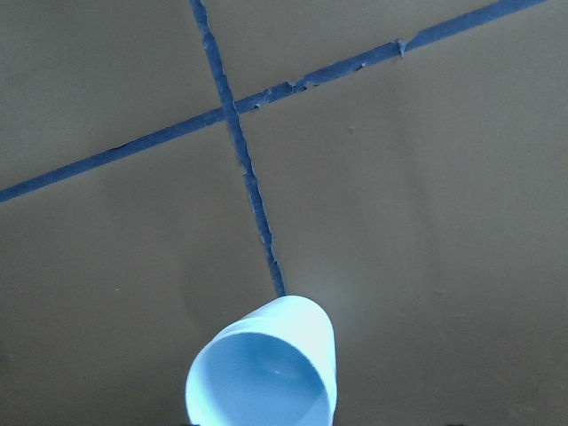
Query: So how far away from us is the surface at (30,172) in this picture?
[A] 349 mm
[B] 521 mm
[C] 777 mm
Result: A
Query: So is the surface at (365,320) further from the camera than 200 mm, would you say?
[A] Yes
[B] No
Result: A
Query: Between the surface at (543,135) and the surface at (230,331), what's closest to the camera?
[A] the surface at (230,331)
[B] the surface at (543,135)
Result: A
Query: Distance of the surface at (415,166) from the lens?
[A] 277 mm
[B] 553 mm
[C] 138 mm
[D] 1105 mm
Result: A
Query: From the camera, how far is the surface at (259,401)?
[A] 153 mm
[B] 262 mm
[C] 447 mm
Result: B
Query: Estimate, in the real 3D scene, the distance from the surface at (365,320) to the surface at (415,166).
[A] 56 mm
[B] 14 mm
[C] 114 mm
[D] 28 mm
Result: C
Query: Give me the depth of the surface at (195,337).
[A] 155 mm
[B] 326 mm
Result: B
